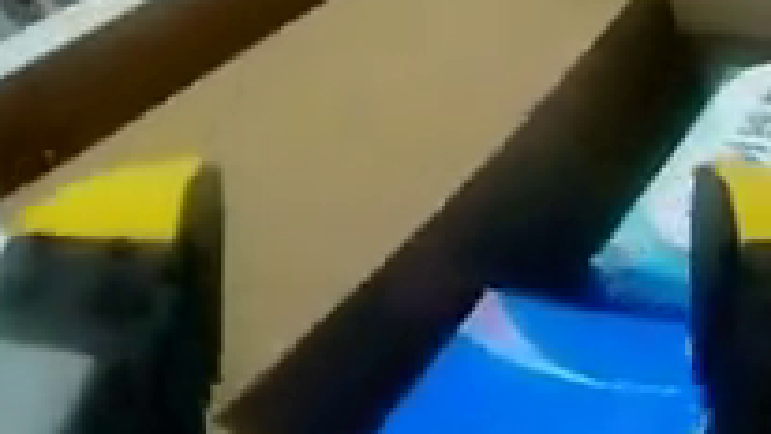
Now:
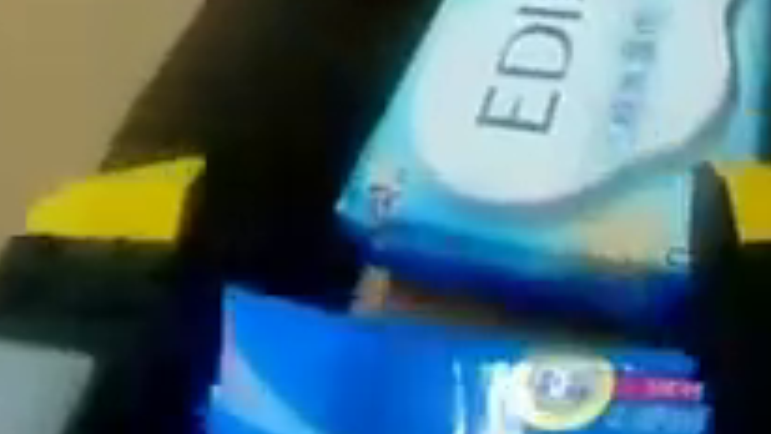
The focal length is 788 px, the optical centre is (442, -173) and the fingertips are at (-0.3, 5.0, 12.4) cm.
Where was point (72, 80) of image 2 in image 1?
[399, 185]
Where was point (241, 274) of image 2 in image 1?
[507, 286]
